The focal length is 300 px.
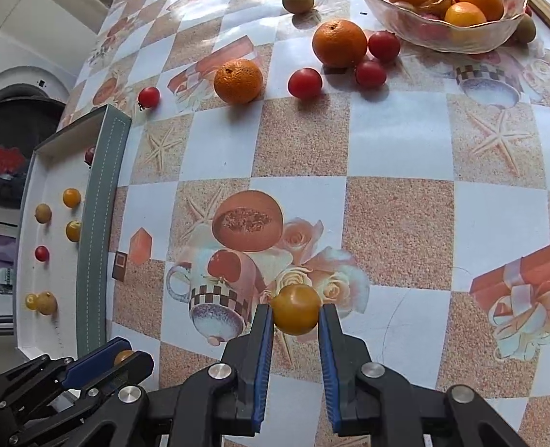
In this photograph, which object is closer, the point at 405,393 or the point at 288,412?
the point at 405,393

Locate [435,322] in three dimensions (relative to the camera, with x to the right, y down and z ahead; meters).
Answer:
(0.089, 0.054, 0.141)

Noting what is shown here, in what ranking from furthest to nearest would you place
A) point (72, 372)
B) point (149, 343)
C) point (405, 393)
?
1. point (149, 343)
2. point (72, 372)
3. point (405, 393)

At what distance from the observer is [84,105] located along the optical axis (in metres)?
0.346

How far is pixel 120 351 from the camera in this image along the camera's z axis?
17.8 centimetres

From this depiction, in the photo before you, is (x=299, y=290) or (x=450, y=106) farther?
(x=450, y=106)

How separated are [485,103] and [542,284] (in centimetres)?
12.1

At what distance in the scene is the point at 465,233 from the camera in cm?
14.4

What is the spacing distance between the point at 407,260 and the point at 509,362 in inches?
3.61

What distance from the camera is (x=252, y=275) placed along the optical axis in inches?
7.48

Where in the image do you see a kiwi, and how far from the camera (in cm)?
(298, 0), 20.6 cm

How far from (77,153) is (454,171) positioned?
397 millimetres

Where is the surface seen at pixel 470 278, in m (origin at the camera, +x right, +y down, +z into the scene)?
(0.108, 0.029, 0.138)

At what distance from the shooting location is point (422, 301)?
5.78 inches

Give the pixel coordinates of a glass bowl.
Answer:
(398, 22)

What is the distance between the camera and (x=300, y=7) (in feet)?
0.691

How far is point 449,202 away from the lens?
5.94 inches

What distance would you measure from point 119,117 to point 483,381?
371 mm

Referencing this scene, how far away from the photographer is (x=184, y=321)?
0.675ft
